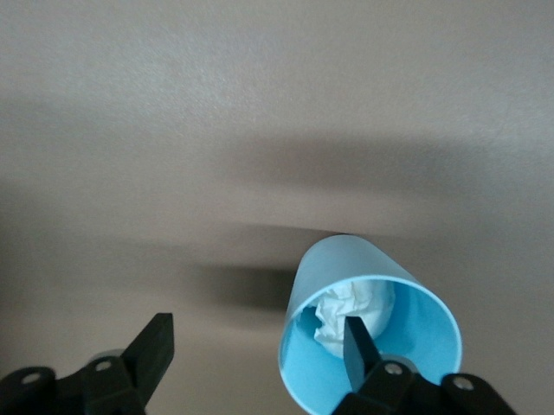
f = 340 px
Sideways move to line up with the cup at (421, 332), please. A rough figure will do. Spell it out.
Right eighty-two millimetres

